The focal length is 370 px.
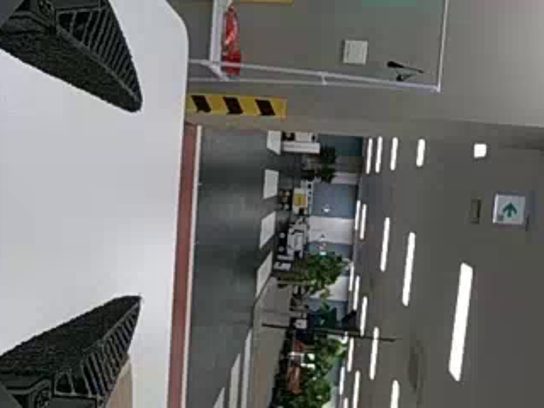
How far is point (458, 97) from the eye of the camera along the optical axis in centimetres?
192.0

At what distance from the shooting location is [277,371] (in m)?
10.636

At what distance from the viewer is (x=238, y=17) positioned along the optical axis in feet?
6.816

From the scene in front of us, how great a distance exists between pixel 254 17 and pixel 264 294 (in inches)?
242.88

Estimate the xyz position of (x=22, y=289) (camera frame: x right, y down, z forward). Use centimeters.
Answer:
(-20.0, 6.9, 30.3)

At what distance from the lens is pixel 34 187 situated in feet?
1.007

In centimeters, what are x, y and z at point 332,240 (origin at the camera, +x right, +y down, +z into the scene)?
(181.5, 109.3, 1095.7)

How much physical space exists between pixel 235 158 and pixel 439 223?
115.10 inches

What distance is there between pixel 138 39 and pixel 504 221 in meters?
3.082

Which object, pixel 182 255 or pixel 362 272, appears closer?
pixel 182 255

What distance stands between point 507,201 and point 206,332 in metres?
3.093

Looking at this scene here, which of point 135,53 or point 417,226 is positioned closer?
point 135,53

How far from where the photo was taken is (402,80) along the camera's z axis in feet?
6.350

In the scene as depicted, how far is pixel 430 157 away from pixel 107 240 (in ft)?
19.566

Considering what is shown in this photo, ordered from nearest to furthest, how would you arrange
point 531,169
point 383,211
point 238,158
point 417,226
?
point 531,169 < point 238,158 < point 417,226 < point 383,211

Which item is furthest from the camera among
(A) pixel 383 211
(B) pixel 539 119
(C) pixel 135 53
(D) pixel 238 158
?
(A) pixel 383 211

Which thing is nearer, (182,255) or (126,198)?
(126,198)

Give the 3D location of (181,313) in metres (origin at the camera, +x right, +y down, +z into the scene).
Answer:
(-0.765, 0.929, 3.146)

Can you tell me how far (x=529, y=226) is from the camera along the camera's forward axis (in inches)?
110.27

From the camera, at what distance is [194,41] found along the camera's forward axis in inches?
82.81

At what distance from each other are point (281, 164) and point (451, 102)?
7.111m

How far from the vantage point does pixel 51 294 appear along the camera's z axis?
336 mm

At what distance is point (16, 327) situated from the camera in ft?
0.983
